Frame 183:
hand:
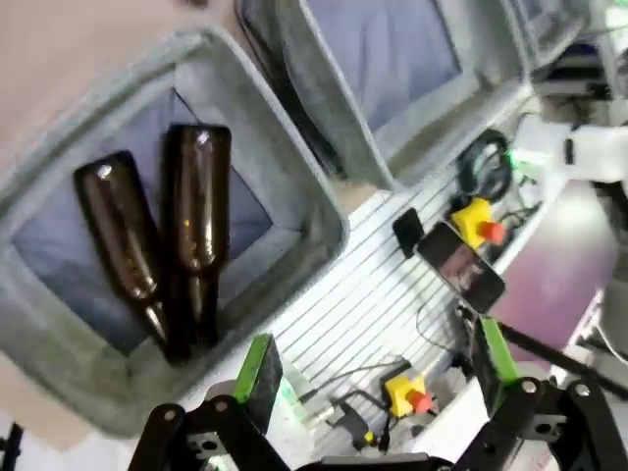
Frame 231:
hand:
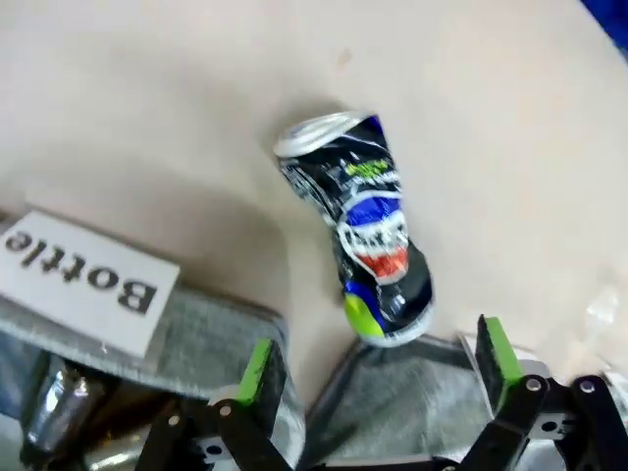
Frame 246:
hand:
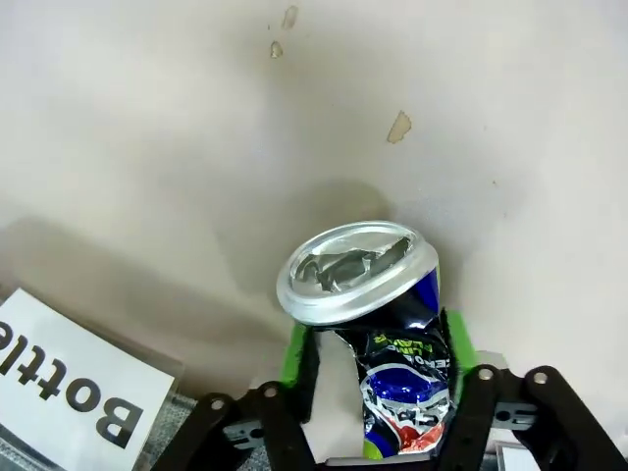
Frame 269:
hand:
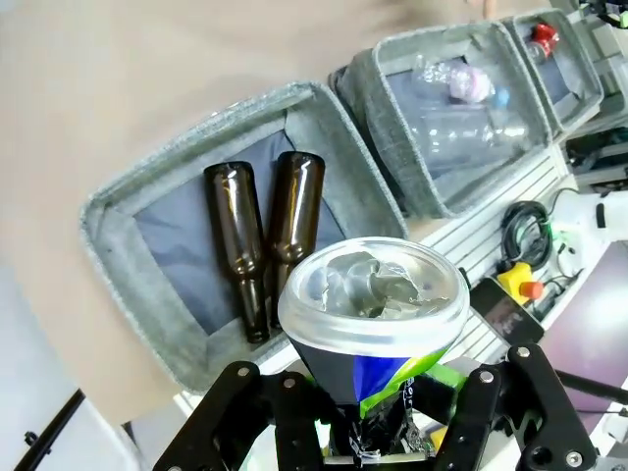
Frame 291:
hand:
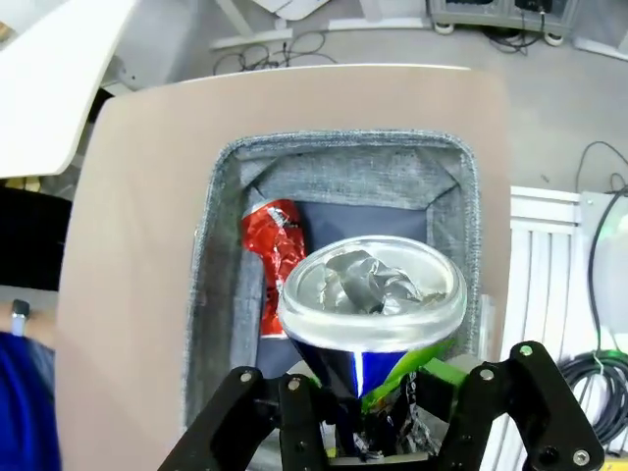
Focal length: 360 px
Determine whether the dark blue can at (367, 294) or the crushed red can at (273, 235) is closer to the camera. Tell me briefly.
That would be the dark blue can.
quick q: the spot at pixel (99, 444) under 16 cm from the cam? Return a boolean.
false
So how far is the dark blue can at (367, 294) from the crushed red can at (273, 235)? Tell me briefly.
Close to 21 cm.
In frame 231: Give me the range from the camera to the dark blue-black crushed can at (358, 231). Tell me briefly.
Approximately 18 cm.
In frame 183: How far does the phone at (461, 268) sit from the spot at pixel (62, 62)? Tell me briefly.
~60 cm
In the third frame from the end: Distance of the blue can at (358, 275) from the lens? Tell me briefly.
Maybe 11 cm.
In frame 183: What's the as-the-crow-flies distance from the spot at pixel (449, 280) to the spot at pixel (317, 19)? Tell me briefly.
I get 42 cm.
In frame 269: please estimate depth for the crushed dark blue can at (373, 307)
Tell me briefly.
It's 11 cm away.
